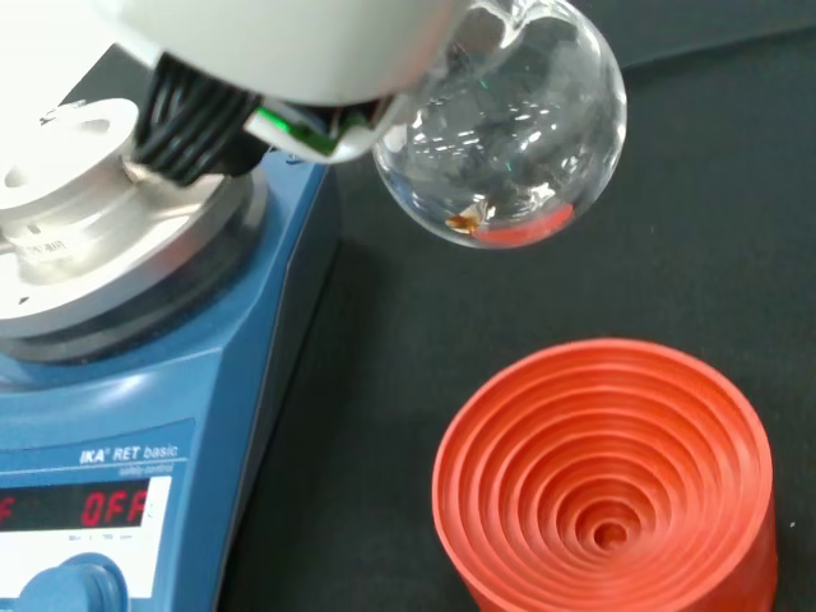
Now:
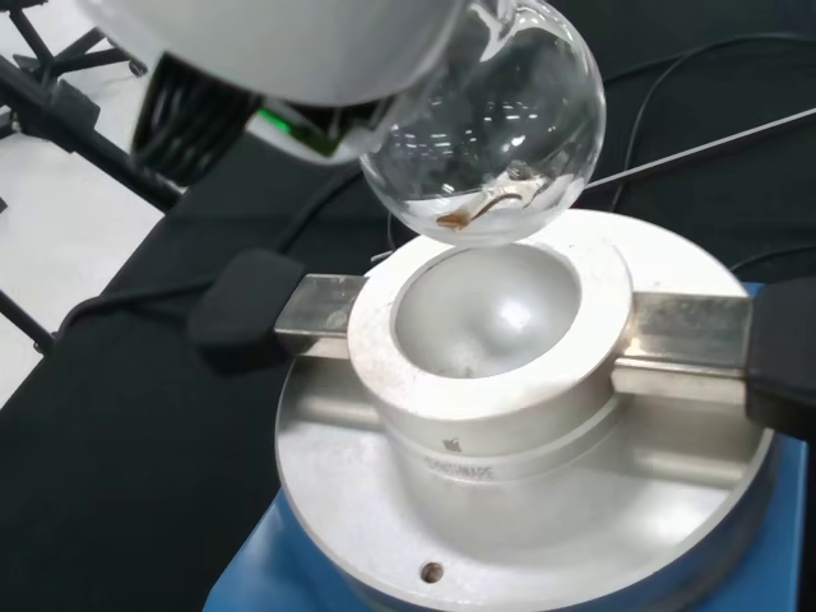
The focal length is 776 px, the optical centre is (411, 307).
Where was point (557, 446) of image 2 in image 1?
[97, 218]
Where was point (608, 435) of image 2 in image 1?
[136, 213]
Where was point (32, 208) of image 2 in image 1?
out of view
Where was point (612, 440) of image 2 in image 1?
[138, 215]
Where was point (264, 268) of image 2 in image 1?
out of view
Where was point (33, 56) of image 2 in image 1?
out of view
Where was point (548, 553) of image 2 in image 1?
[91, 271]
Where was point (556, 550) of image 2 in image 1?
[95, 268]
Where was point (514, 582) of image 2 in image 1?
[69, 287]
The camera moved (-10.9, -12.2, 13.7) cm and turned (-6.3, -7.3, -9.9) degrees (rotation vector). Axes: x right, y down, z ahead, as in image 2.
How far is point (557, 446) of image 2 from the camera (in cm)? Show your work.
In image 1: (97, 218)
Lens distortion: small
With the camera's turn undone = (97, 218) rotated by (6.3, 7.3, 9.9) degrees = (228, 92)
Disparity in y = 92 − 446 = -354 px
Pixels from centre = 92 − 307 = -215 px
Depth = (focal length × move down − pixels from centre × move ahead) ÷ disparity = (776 × (-12.2) − (-215) × 13.7) ÷ (-354) = (-9467.2 − (-2945.5)) ÷ (-354) = -6521.7 ÷ (-354) = 18.4 cm
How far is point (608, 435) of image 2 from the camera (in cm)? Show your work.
In image 1: (136, 213)
Lens distortion: small
With the camera's turn undone = (136, 213) rotated by (6.3, 7.3, 9.9) degrees = (265, 93)
Disparity in x = 265 − 608 = -343 px
Pixels from centre = 265 − 411 = -146 px
Depth = (focal length × move right − pixels from centre × move ahead) ÷ disparity = (776 × (-10.9) − (-146) × 13.7) ÷ (-343) = (-8458.4 − (-2000.2)) ÷ (-343) = -6458.2 ÷ (-343) = 18.8 cm
